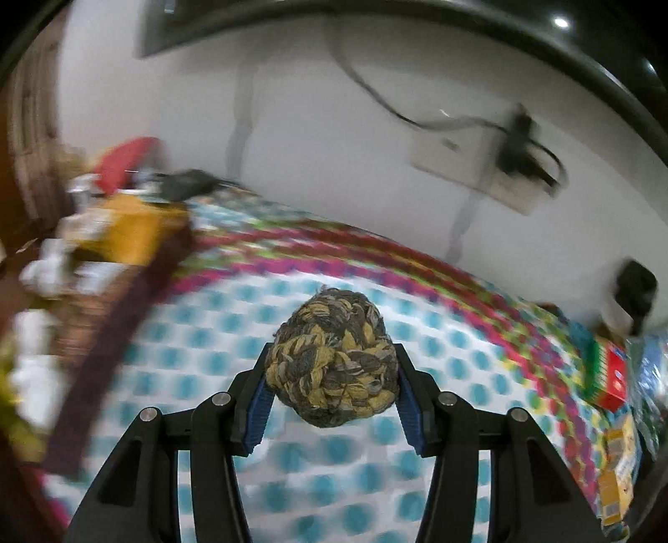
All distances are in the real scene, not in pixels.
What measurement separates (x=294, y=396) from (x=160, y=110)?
2.332ft

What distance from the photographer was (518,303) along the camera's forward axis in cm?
30.0

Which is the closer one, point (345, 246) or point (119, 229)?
point (119, 229)

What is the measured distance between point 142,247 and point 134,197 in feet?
0.36

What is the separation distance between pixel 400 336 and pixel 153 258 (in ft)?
0.87

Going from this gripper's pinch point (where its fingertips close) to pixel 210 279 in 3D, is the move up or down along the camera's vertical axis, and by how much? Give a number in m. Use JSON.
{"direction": "up", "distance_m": 0.042}

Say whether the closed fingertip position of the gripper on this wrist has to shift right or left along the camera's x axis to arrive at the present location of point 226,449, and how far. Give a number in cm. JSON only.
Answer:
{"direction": "left", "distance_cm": 3.0}

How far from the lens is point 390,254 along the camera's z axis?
0.35 meters

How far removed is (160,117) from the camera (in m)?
0.43

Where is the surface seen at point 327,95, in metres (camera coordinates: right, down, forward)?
(-0.007, -0.260, 0.286)

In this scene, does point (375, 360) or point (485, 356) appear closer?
point (375, 360)

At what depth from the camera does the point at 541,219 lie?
246mm

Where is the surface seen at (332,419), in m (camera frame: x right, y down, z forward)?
(0.000, 0.048, 0.082)

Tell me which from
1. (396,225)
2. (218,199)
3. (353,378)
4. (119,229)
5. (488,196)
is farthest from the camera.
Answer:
(218,199)

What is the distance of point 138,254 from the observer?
208 mm

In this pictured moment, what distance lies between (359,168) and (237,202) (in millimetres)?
221

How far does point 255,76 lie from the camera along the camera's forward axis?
11.91 inches

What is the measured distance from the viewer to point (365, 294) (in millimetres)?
285

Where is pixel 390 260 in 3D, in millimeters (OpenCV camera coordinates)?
(77, -30, 336)

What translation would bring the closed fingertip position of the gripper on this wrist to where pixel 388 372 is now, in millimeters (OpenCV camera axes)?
(19, -5, -43)

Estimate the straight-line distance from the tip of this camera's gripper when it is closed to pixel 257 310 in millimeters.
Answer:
145

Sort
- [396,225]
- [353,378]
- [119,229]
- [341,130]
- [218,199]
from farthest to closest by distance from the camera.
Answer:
[218,199], [396,225], [341,130], [119,229], [353,378]

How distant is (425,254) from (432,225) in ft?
0.15

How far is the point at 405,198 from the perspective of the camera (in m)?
0.33

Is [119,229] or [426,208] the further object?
[426,208]

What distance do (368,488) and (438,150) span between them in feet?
1.15

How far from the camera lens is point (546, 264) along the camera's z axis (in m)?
0.27
